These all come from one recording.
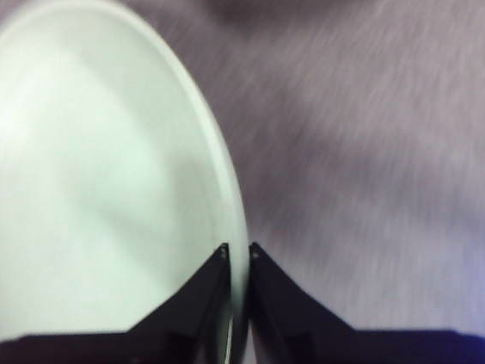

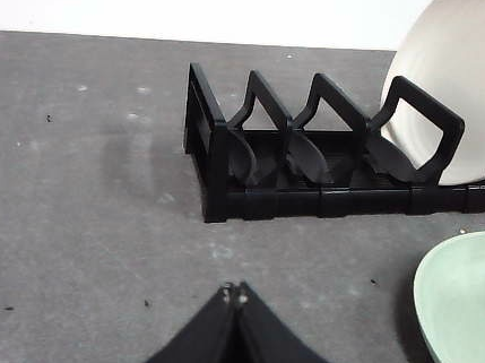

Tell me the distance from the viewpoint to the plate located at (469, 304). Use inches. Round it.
13
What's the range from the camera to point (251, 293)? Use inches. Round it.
5
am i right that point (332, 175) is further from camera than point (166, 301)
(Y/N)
Y
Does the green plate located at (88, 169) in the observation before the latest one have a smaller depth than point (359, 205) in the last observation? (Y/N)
Y
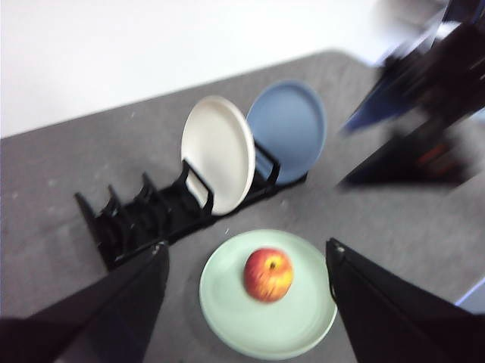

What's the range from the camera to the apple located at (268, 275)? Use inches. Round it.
19
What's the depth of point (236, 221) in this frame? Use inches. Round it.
25
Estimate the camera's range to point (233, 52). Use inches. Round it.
38
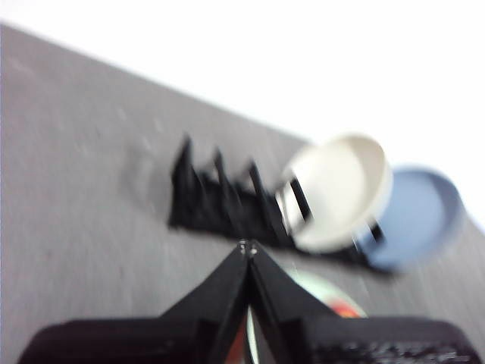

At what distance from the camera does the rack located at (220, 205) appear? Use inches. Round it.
21
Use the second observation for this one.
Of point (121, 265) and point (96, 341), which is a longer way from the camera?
point (121, 265)
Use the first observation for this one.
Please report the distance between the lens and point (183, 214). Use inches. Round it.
6
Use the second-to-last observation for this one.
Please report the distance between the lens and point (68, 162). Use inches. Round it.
28
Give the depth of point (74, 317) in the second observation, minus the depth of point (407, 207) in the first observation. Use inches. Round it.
4
